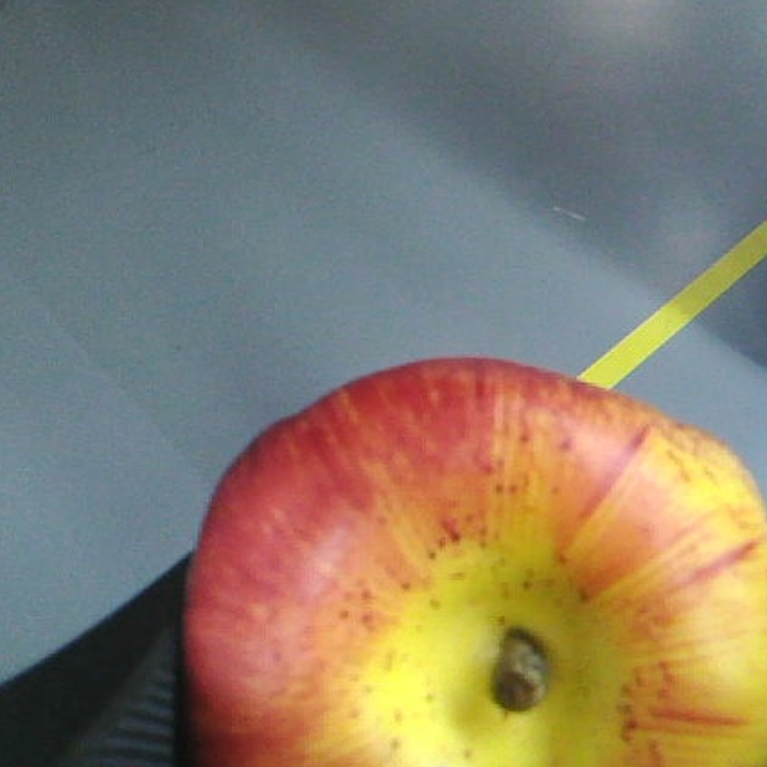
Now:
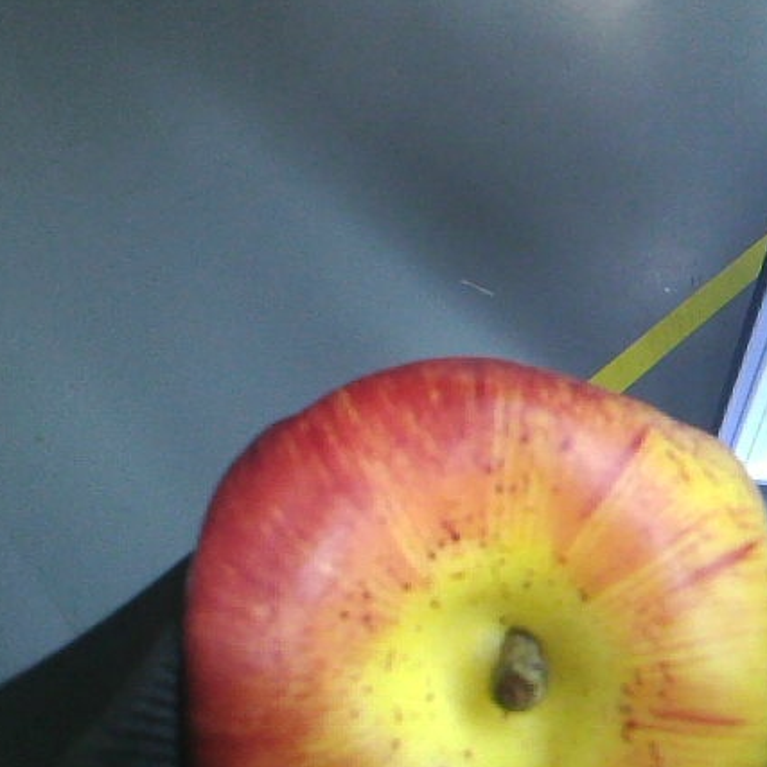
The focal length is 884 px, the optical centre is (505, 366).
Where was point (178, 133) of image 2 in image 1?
[274, 80]
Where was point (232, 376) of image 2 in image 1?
[353, 290]
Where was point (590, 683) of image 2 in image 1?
moved
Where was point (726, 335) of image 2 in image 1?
out of view
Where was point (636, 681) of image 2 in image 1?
moved
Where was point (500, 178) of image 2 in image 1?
[581, 116]
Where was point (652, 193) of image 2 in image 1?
[726, 126]
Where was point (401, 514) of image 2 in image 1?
moved
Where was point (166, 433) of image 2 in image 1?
[298, 339]
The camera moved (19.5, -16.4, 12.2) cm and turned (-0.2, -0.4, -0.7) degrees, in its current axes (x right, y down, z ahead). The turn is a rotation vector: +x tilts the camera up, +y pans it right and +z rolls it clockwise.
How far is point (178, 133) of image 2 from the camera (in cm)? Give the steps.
In image 1: (274, 80)
Lens distortion: small
Corrected for the turn = (274, 80) rotated by (0.2, 0.4, 0.7) degrees = (284, 74)
Shift in x = 284 − 178 = 106 px
Pixels from centre = 284 − 505 = -221 px
Depth = (focal length × move right − pixels from centre × move ahead) ÷ shift = (884 × 19.5 − (-221) × 12.2) ÷ 106 = (17238 − (-2696.2)) ÷ 106 = 19934.2 ÷ 106 = 188.1 cm
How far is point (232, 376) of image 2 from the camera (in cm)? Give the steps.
In image 1: (353, 290)
Lens distortion: small
Corrected for the turn = (353, 290) rotated by (0.2, 0.4, 0.7) degrees = (360, 285)
Shift in x = 360 − 232 = 128 px
Pixels from centre = 360 − 505 = -145 px
Depth = (focal length × move right − pixels from centre × move ahead) ÷ shift = (884 × 19.5 − (-145) × 12.2) ÷ 128 = (17238 − (-1769)) ÷ 128 = 19007 ÷ 128 = 148.5 cm
